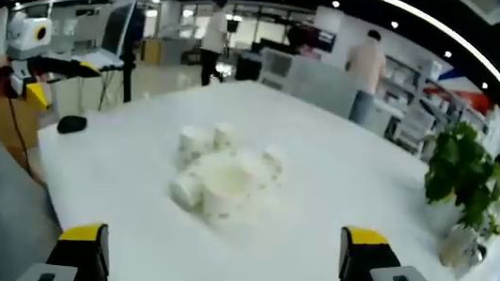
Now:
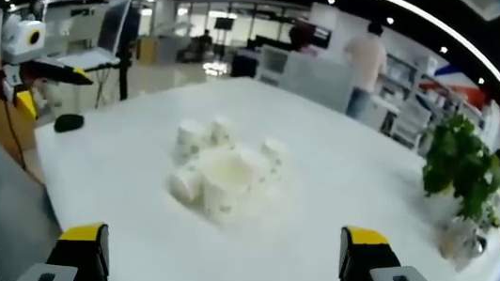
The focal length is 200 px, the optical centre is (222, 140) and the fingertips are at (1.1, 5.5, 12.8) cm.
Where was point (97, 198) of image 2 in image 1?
[99, 201]
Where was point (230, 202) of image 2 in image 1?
[230, 209]
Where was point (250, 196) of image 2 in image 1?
[250, 203]
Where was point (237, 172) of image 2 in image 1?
[237, 179]
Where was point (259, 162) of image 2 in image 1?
[260, 168]
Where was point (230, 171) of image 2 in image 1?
[231, 178]
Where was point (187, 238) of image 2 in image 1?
[186, 242]
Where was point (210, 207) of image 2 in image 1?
[209, 212]
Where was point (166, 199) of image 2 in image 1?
[167, 204]
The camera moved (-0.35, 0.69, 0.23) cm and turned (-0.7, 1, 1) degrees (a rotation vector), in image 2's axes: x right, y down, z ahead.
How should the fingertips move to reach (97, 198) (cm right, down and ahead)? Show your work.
Match in image 1: (99, 201)
Lens distortion: too large to triangulate
Estimated depth ≈ 27.5 cm
Right of the camera ≈ -21.0 cm
Down from the camera ≈ 9.8 cm
From the fingertips = (right, down, depth) - fingertips = (-21.0, 9.8, 27.5) - (1.1, 5.5, 12.8) = (-22.1, 4.3, 14.7) cm
Between the fingers? no
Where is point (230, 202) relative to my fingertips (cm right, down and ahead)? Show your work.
Match in image 1: (230, 209)
Lens distortion: small
Without the rotation = (230, 209) rotated by (0.7, -1, -1) degrees = (228, 206)
Shift in y = 206 - 202 = 4 px, too small to triangulate
Estimated depth ≈ 26.5 cm
Right of the camera ≈ 1.1 cm
Down from the camera ≈ 8.6 cm
From the fingertips = (right, down, depth) - fingertips = (1.1, 8.6, 26.5) - (1.1, 5.5, 12.8) = (0.0, 3.1, 13.7) cm
Between the fingers? no
